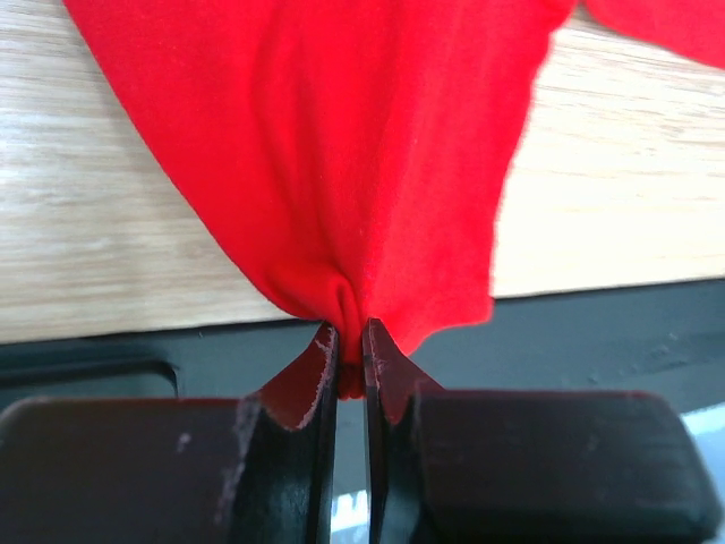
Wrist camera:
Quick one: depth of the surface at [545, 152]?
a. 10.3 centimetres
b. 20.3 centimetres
b.
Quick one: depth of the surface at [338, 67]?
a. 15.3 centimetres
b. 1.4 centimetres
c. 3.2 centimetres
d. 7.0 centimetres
a.
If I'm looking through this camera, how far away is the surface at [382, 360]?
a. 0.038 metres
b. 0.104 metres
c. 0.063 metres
b.
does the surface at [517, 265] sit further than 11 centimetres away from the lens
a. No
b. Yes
b.
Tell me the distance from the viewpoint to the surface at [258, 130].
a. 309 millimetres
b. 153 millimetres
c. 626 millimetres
b.
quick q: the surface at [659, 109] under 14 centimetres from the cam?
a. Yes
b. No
b.
